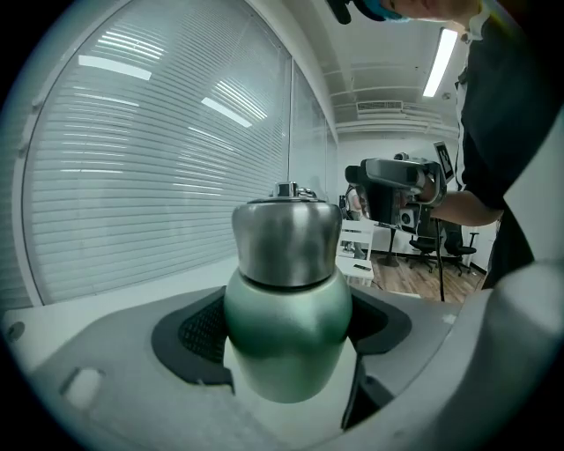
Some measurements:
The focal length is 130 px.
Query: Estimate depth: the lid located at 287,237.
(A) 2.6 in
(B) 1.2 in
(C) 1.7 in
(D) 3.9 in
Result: A
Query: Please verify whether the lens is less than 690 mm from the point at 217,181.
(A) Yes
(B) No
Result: A
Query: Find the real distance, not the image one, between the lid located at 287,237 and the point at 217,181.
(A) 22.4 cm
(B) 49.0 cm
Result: B
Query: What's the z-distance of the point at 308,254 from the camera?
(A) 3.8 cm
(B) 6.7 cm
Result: B
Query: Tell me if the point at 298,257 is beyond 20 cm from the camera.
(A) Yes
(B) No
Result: B
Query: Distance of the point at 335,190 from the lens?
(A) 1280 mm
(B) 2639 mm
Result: B
